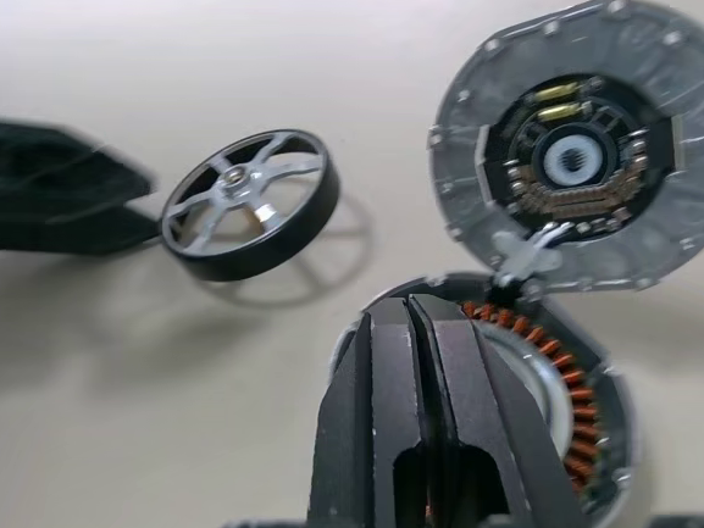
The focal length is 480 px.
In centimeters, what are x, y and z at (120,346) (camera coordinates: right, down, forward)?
(-9.9, 3.5, 20.4)

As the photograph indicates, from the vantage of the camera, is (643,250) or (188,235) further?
(188,235)

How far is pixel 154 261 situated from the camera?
0.23 metres

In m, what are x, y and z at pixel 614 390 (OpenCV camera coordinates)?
(0.080, 0.038, 0.145)

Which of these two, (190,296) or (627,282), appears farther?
(190,296)

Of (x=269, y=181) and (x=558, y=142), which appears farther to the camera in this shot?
(x=269, y=181)

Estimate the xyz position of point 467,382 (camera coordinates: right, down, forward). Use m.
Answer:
(0.017, 0.017, 0.070)

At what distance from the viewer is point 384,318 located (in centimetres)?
8.3

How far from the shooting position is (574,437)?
0.14 metres

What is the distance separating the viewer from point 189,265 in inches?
7.65

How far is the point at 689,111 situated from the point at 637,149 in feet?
0.05

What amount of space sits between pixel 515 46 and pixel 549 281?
0.07 m

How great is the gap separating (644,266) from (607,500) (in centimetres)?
6.9

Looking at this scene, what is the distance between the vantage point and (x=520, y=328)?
164 mm

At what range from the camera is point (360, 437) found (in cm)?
6.3

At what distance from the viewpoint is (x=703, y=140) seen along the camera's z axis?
127mm

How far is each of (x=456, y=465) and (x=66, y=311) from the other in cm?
21.1

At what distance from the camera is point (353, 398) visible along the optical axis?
6.9 centimetres

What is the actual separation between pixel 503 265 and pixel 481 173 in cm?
3.3

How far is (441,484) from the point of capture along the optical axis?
0.211 ft

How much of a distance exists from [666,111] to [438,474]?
120 millimetres
